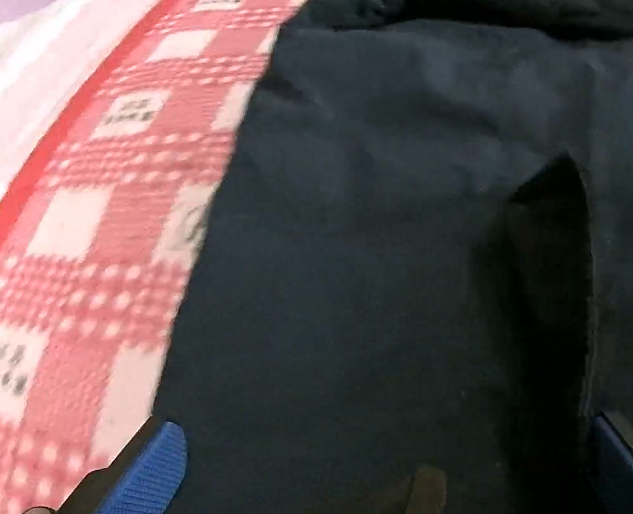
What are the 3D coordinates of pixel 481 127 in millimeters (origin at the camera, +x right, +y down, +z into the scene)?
(59, -49, 143)

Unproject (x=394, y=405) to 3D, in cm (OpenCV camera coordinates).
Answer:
(1.9, 3.8, 10.3)

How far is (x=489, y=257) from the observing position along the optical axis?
0.388 ft

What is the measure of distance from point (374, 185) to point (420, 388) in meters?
0.068

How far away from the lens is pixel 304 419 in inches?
4.26

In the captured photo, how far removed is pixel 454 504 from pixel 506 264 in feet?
0.230

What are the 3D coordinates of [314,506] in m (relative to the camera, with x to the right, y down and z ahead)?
(-0.002, 0.066, 0.099)

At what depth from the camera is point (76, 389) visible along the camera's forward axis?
12.3 cm

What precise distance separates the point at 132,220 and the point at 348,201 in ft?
0.279

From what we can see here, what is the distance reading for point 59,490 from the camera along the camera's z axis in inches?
4.07

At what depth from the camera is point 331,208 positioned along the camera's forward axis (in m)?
0.138

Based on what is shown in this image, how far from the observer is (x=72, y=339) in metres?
0.133

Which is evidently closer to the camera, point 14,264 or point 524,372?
point 524,372

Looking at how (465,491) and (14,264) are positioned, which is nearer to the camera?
(465,491)

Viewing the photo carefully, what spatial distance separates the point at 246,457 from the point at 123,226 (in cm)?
9.9

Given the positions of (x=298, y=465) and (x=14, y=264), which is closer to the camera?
(x=298, y=465)

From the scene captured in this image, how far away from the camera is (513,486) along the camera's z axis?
0.295 ft

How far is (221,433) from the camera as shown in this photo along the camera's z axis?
0.372 feet

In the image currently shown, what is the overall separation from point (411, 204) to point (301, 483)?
9.1 cm

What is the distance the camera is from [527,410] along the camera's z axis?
0.096 m

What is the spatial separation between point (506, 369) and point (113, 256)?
139 millimetres
